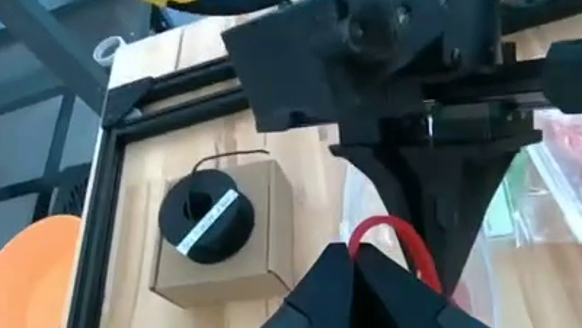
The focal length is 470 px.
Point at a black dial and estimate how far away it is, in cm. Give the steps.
Location: (217, 229)
Edges: (175, 251), (236, 184)
Size in pixels = sqrt((236 - 175)**2 + (251 - 184)**2) = 91 px
True size ~ 6.6 cm
Depth = focal length * true size / size in pixels = 470 * 6.6 / 91 = 34.1 cm
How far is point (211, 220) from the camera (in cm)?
34.9
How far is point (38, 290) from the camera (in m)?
0.54
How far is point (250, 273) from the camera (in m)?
0.36
